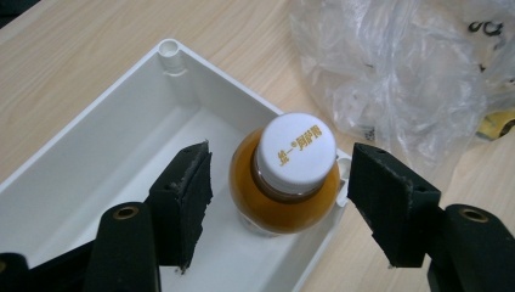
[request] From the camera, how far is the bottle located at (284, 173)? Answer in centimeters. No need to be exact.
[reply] About 10 centimeters
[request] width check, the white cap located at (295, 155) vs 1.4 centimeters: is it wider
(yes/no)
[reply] Yes
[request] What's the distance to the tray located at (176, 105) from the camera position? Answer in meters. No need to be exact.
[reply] About 0.28 meters
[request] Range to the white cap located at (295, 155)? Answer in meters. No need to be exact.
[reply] About 0.10 meters
